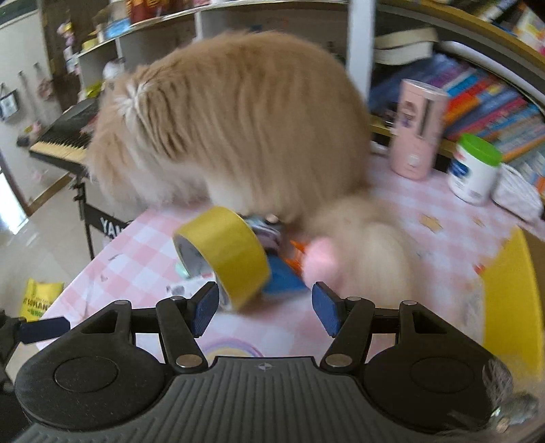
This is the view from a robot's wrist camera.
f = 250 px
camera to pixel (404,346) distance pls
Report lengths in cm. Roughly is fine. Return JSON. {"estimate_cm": 6}
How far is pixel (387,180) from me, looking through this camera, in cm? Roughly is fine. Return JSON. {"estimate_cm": 39}
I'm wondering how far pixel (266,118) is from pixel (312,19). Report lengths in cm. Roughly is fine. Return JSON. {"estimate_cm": 63}
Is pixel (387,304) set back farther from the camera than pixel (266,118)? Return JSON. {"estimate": false}
